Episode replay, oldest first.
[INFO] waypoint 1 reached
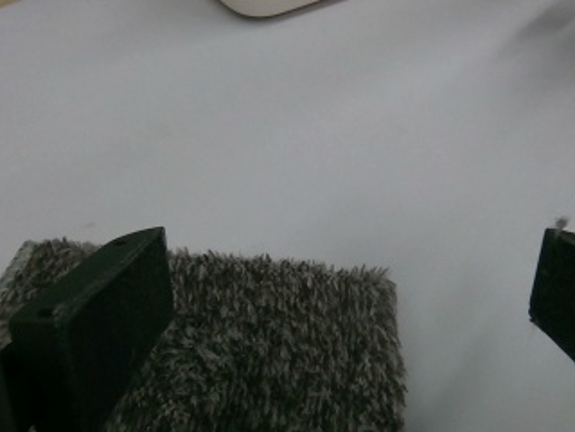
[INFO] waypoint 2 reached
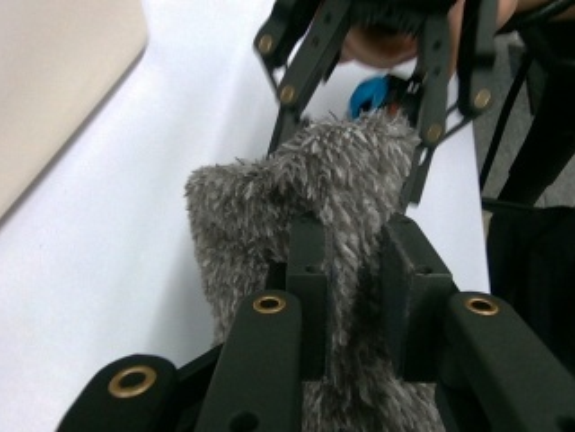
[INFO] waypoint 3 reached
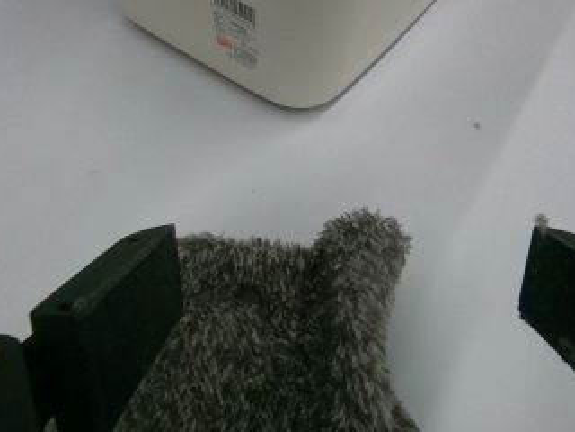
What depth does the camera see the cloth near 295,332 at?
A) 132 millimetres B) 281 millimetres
A
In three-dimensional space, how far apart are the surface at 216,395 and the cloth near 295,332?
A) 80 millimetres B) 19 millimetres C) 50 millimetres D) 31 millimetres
D
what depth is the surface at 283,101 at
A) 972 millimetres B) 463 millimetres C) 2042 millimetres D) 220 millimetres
D
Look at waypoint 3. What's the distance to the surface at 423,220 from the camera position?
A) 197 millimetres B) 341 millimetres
A
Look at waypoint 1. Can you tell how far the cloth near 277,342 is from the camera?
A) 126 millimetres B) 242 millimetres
A
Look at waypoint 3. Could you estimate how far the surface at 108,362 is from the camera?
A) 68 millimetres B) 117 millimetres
A
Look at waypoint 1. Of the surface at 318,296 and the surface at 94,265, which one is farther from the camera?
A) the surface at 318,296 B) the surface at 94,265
A
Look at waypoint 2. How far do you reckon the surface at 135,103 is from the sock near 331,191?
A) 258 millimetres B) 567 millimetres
A
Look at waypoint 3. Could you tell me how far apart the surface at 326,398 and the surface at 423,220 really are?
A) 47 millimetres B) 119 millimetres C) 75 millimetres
B
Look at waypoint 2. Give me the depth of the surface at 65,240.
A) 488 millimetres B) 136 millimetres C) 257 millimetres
C
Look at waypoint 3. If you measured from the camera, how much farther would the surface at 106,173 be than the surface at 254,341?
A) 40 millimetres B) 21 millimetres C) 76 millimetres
C
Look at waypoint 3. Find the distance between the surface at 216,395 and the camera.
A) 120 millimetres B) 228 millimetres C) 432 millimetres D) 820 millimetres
A
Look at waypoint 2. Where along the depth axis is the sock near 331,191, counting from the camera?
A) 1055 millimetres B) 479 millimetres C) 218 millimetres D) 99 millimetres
D
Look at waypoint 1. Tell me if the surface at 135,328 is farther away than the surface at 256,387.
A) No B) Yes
A
